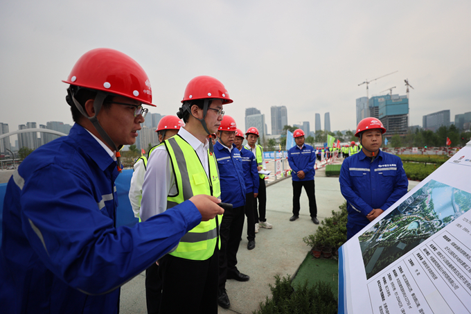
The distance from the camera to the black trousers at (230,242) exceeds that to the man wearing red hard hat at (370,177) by 0.29 meters.
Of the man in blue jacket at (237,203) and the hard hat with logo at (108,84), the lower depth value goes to the hard hat with logo.
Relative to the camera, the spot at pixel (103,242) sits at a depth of 0.60 meters.
